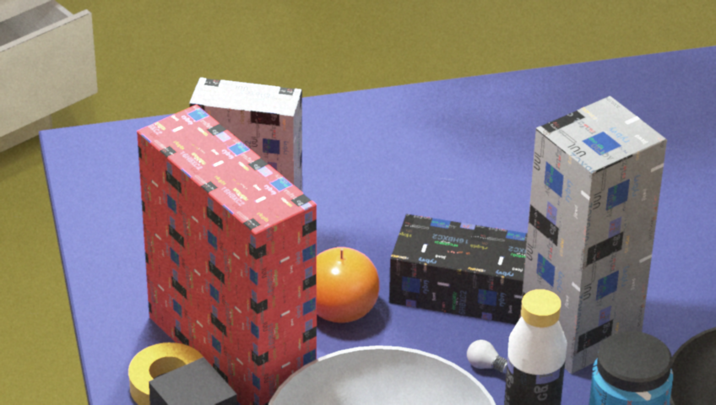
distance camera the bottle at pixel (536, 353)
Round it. 1.7 m
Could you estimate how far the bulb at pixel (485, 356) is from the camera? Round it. 1.8 m
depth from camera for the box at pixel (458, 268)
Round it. 1.8 m
